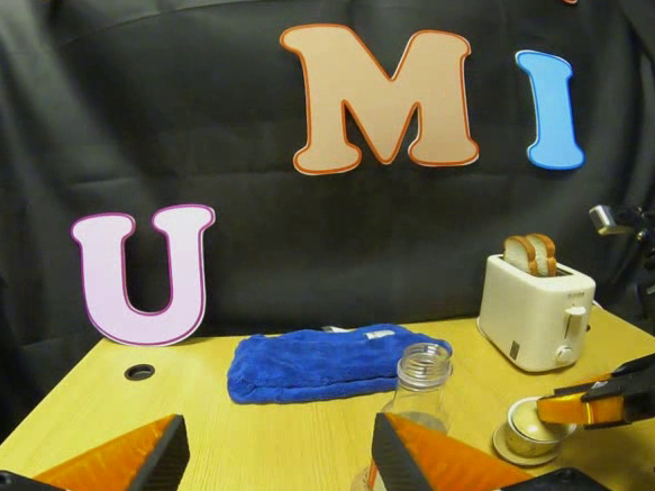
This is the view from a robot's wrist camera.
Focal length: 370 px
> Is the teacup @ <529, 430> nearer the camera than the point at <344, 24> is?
yes
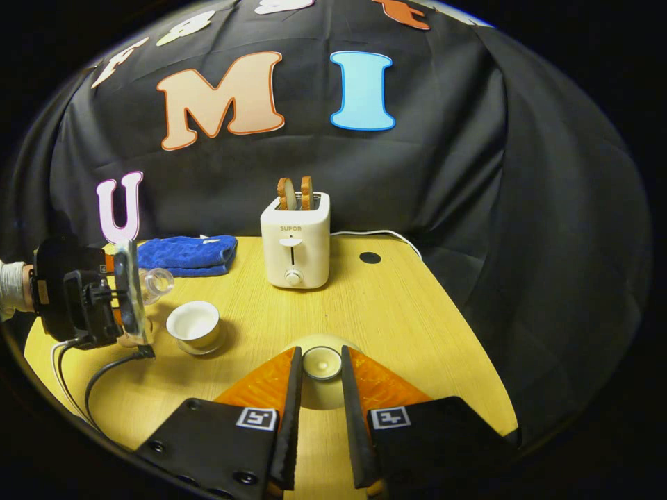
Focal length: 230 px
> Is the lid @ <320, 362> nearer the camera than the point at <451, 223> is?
yes
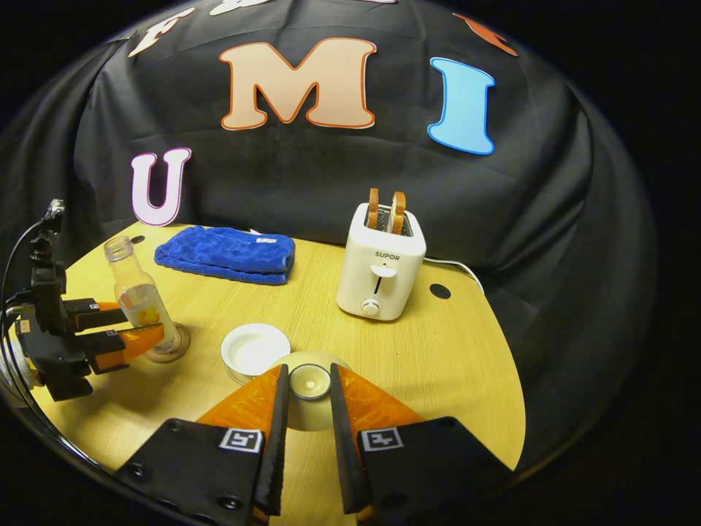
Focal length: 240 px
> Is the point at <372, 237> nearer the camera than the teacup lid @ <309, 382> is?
no
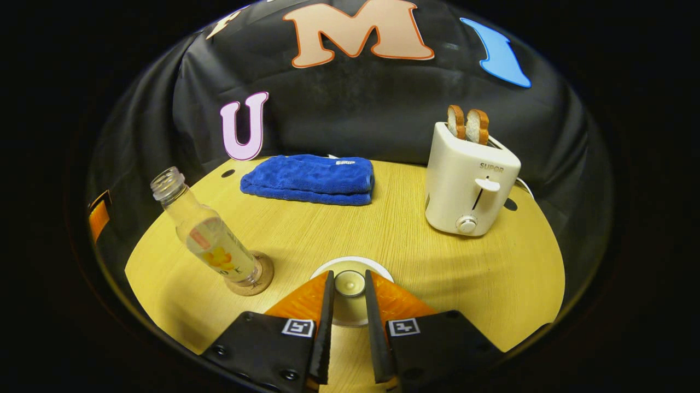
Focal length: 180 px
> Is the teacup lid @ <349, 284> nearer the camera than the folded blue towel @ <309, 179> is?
yes
